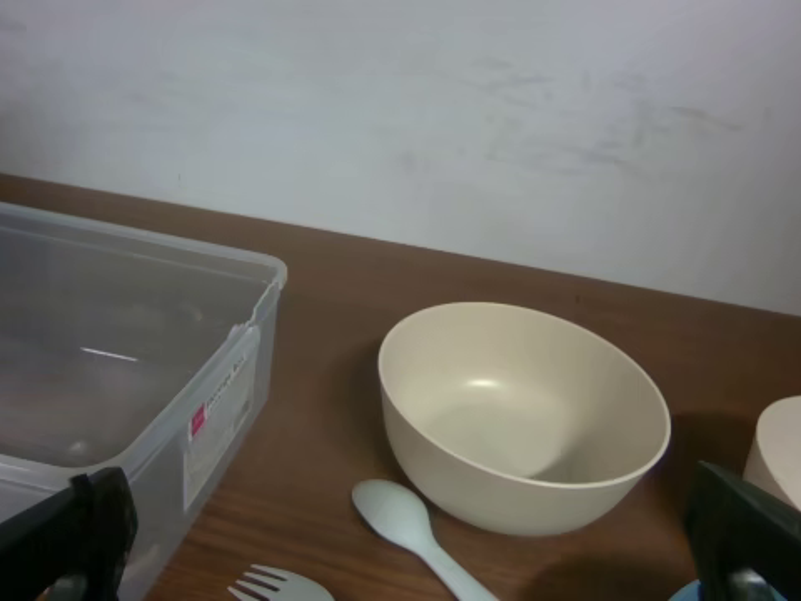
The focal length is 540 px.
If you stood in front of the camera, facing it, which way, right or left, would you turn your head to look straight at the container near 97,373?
right

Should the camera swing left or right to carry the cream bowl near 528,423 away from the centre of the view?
left

